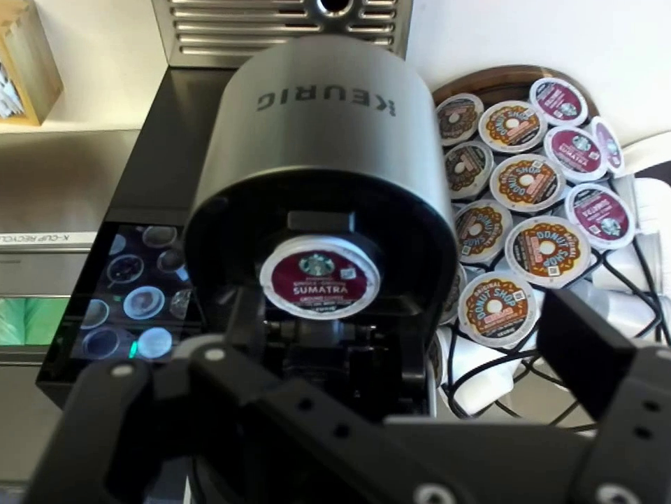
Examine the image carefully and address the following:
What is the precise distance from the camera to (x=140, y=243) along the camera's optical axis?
12.20 inches

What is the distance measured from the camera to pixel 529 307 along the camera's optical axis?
32.9 centimetres

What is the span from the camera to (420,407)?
0.838 feet

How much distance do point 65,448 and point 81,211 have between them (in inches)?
16.63

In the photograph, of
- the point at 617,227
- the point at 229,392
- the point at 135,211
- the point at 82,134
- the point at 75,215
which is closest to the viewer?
the point at 229,392

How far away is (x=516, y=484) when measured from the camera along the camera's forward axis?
0.084 m

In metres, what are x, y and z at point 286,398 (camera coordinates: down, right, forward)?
(0.027, -0.009, 0.092)

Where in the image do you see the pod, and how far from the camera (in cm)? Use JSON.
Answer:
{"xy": [319, 276], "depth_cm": 21.5}

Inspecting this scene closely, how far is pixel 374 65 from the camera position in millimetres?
229

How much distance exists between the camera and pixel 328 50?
22.8 centimetres

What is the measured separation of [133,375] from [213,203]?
0.101m

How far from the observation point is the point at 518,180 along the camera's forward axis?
38.3cm

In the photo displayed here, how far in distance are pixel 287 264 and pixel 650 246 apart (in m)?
0.306

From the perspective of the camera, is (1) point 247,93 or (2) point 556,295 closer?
(2) point 556,295

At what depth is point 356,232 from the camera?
206mm

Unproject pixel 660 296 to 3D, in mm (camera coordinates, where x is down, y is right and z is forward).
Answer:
(32, 233, 385)

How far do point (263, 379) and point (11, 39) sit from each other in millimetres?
436

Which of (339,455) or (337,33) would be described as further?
(337,33)
